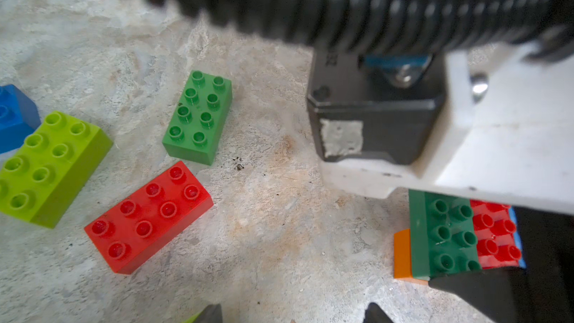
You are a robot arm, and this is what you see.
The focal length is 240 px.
Query: If you traced a finger across the picture starting from its left side, would it hit the dark green brick at (x=441, y=215) after the lime lego brick at (x=38, y=182)?
Result: yes
Query: If the picture were rotated 90 degrees to the right, would the lime lego brick at (x=38, y=182) sit below or above the dark green brick at (x=441, y=215)?
Result: above
